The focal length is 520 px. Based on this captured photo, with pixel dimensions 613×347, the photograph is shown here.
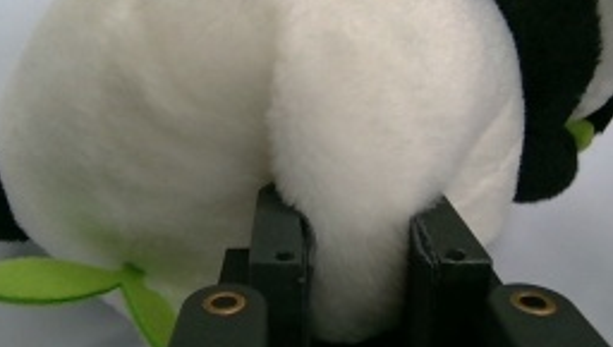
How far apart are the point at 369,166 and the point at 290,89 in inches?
0.86

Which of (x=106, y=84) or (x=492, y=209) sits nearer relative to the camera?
(x=106, y=84)

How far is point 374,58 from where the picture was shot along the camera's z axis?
92mm

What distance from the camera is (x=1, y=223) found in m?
0.151

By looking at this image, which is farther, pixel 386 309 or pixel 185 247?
pixel 185 247

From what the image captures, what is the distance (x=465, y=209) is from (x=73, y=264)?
0.312 feet

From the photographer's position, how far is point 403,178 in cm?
9.1

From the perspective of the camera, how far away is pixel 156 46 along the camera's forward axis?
92 millimetres

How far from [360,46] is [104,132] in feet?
0.178

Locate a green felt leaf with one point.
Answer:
(22, 278)

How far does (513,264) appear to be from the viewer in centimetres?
27.4

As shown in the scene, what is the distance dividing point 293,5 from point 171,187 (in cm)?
4.5

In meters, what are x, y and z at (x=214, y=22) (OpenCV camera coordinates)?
(-0.019, -0.031, 0.110)

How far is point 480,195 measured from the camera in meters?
0.110

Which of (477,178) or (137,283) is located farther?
(137,283)

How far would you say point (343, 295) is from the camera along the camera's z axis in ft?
0.306

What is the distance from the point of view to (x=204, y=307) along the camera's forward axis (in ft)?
0.227

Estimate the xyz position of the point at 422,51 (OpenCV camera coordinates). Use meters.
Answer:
(0.020, -0.021, 0.092)
